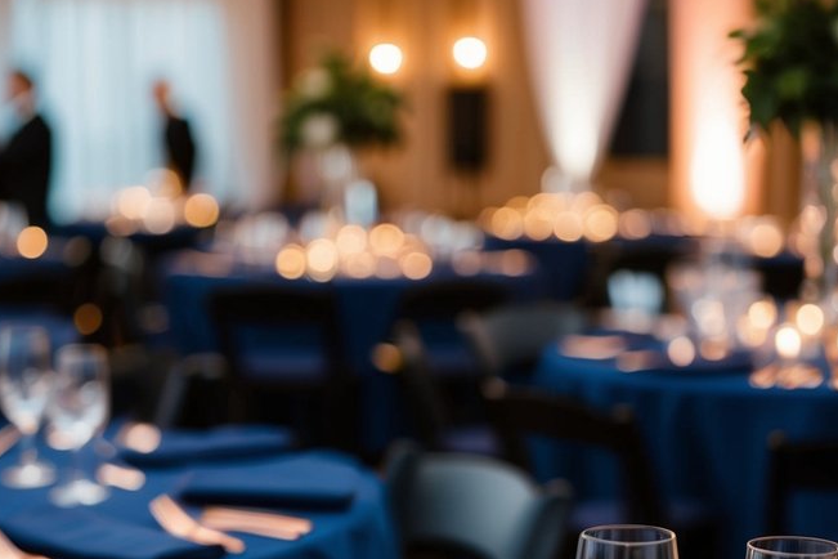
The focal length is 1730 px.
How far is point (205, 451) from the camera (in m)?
3.275
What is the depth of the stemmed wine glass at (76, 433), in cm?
295.9
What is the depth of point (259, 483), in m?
2.910
